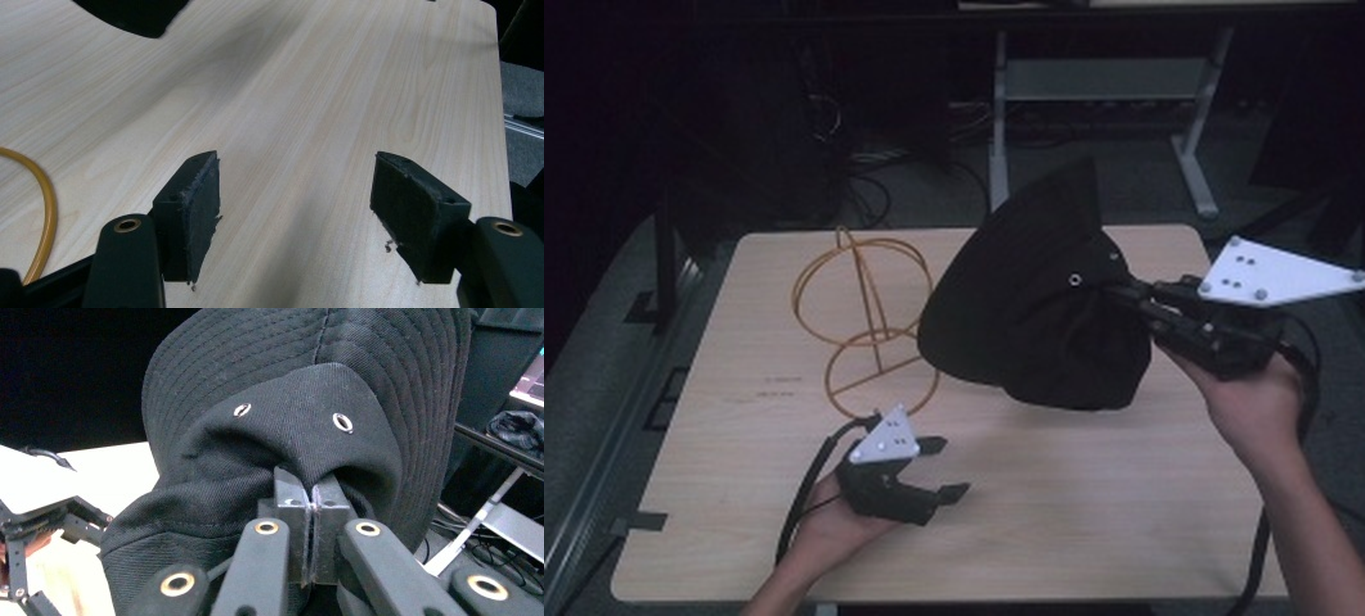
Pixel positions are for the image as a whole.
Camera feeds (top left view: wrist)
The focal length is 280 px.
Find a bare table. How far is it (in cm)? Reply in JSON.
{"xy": [332, 82], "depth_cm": 24.6}
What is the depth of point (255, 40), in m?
0.281
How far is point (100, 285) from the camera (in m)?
0.050
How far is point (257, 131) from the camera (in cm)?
20.7
